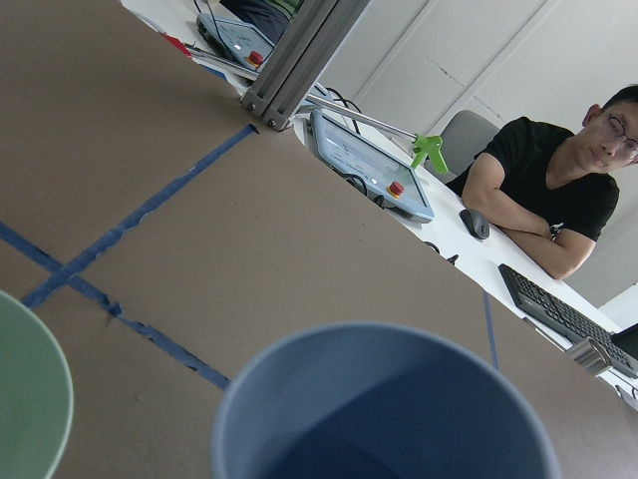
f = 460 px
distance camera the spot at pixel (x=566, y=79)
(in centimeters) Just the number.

225.0

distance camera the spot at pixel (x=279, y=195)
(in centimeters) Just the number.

51.1

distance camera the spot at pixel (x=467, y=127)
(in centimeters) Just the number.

185.2

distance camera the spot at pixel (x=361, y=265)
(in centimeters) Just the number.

51.2

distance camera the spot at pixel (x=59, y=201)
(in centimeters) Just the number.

32.2

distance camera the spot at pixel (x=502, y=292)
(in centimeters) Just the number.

102.2

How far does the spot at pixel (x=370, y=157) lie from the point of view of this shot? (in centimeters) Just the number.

100.9

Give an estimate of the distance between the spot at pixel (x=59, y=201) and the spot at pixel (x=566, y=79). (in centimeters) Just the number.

249.1

